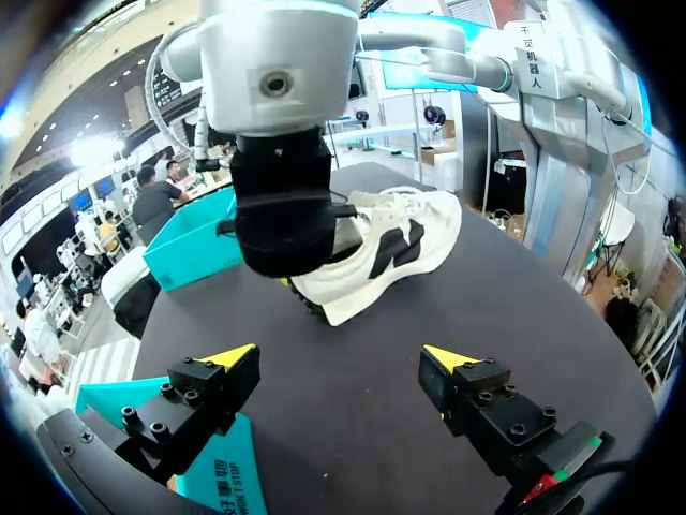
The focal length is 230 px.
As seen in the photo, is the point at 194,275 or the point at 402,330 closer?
the point at 402,330

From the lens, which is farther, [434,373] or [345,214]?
[345,214]

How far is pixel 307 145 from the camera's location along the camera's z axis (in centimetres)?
13.3

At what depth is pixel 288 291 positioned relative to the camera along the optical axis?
0.454 meters

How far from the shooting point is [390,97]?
371.5 cm

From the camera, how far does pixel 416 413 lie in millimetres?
227

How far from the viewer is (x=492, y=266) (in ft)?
1.293

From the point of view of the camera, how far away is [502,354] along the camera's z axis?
25.3 centimetres

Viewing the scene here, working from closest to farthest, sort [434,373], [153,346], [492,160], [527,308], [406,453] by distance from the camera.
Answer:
[434,373] → [406,453] → [527,308] → [153,346] → [492,160]

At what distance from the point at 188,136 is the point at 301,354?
725.5 centimetres

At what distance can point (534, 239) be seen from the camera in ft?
1.993

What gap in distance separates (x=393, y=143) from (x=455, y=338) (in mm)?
5005

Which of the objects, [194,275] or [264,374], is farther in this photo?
[194,275]

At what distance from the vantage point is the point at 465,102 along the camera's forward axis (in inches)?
54.10

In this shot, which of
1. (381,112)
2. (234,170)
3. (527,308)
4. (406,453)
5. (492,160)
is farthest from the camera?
(381,112)

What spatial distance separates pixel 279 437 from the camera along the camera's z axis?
0.225 m

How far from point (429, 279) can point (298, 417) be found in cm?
32.5

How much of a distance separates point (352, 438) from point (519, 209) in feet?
8.192

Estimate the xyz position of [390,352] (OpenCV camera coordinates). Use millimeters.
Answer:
(73, 130, 307)

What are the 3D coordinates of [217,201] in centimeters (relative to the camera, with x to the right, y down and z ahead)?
(-48.9, -24.4, 77.8)

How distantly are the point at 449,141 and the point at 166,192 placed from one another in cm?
281.6

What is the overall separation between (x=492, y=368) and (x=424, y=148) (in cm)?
249.6

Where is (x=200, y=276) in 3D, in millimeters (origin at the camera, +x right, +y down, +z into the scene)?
(-390, 37, 546)
